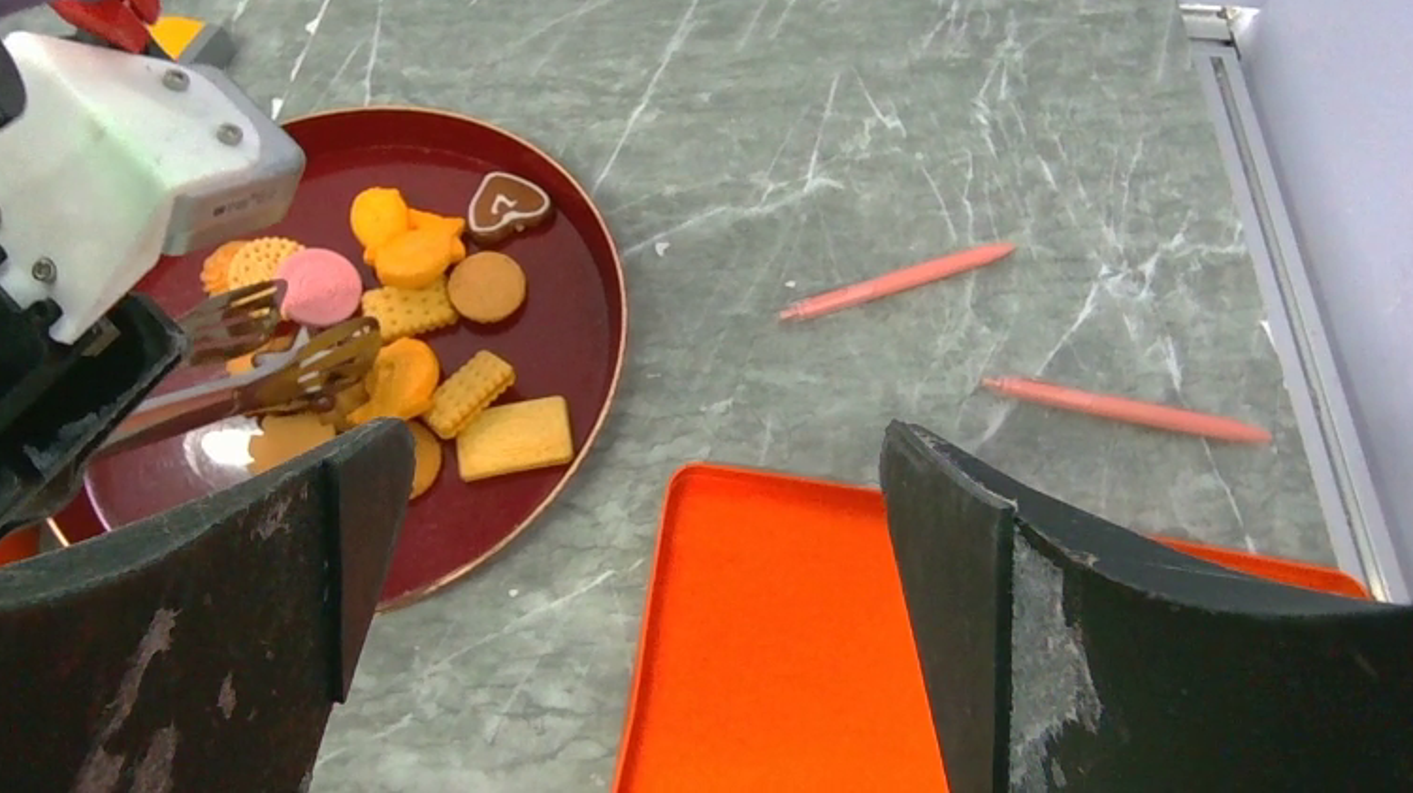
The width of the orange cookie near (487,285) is 4 cm.
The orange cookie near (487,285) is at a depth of 44 cm.
